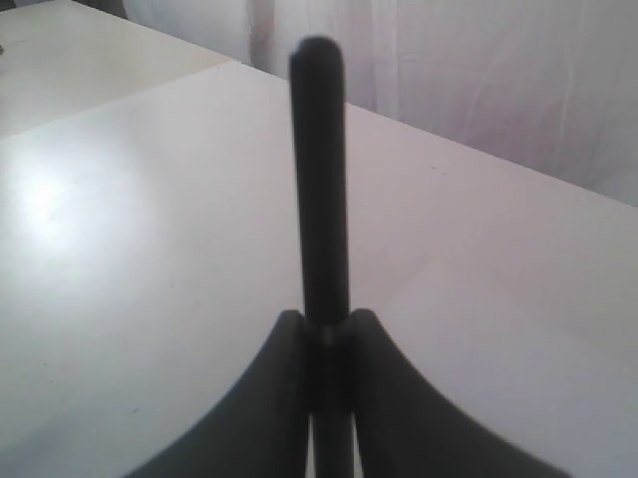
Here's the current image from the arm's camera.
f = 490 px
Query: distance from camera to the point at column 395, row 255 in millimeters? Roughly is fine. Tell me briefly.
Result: Looks like 550 mm.
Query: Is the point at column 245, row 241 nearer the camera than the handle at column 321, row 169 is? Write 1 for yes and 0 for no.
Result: 0
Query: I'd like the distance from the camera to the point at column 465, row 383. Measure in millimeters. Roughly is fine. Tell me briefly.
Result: Close to 413 mm.
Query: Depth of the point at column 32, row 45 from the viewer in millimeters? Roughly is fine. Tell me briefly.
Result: About 1377 mm from the camera.
